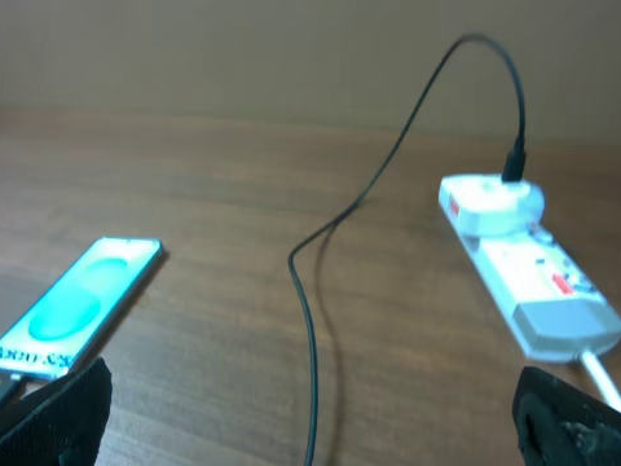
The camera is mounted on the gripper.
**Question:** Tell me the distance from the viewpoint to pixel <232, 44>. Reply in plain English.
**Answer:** I'd estimate 22.9 inches.

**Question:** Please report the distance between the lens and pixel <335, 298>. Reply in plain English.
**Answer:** Around 12.6 inches.

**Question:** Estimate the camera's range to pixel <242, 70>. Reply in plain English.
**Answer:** I'd say 23.7 inches.

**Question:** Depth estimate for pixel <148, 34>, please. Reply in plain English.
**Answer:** 24.1 inches or so.

